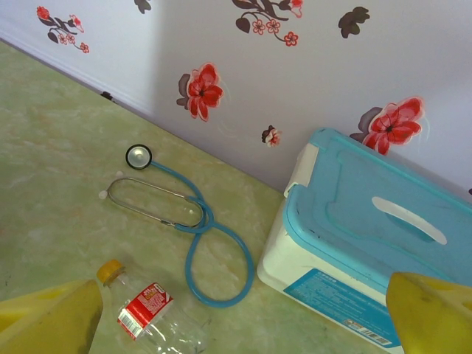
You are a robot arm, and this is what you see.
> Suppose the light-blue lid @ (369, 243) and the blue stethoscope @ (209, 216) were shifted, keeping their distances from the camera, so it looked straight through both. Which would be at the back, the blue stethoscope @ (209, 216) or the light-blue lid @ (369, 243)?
the blue stethoscope
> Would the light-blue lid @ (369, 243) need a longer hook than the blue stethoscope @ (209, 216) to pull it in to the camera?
no
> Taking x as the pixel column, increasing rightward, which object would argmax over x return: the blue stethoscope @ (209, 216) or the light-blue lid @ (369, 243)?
the light-blue lid
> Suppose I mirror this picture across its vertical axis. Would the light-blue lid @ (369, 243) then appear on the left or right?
left
